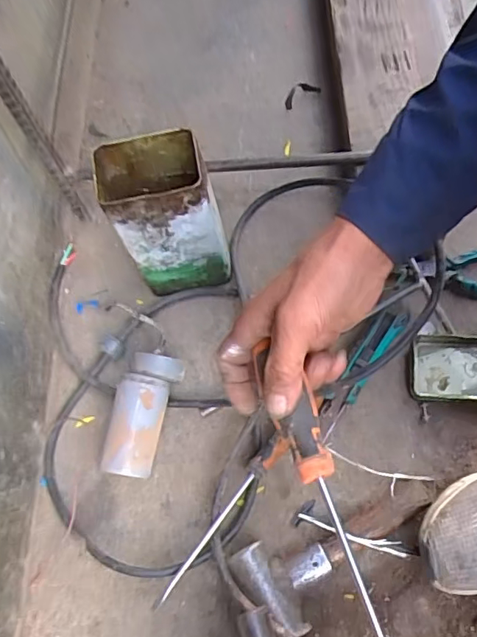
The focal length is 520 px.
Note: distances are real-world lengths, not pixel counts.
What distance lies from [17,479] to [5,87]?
1.219 ft

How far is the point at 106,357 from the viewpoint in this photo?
0.596 metres

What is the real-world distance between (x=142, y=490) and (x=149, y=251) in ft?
0.806

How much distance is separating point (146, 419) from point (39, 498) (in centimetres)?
14.5

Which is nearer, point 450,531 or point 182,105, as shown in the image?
point 450,531

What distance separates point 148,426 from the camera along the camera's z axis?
51.0cm

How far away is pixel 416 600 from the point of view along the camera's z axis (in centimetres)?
44.2

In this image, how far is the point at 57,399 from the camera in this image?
600 millimetres

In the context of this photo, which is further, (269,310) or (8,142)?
(8,142)

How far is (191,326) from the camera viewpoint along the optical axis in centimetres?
61.4

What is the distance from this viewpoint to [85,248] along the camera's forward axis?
692 millimetres

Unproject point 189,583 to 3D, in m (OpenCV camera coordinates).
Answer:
(-0.048, 0.257, 0.477)

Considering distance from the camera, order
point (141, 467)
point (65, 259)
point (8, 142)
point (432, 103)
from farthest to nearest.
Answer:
point (65, 259) > point (8, 142) > point (141, 467) > point (432, 103)

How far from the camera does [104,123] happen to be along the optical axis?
31.45 inches

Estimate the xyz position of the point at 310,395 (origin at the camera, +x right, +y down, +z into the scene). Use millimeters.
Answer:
(51, 55, 355)

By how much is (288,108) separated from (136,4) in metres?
0.345

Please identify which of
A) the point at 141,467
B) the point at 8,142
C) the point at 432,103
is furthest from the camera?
the point at 8,142

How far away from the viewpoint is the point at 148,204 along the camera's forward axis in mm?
503

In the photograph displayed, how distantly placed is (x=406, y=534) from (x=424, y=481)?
5.8 cm

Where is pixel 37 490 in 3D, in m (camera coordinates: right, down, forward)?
(-0.205, 0.180, 0.539)

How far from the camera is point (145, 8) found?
912 mm

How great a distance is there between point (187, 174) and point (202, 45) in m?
0.380

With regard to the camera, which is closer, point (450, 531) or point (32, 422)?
point (450, 531)
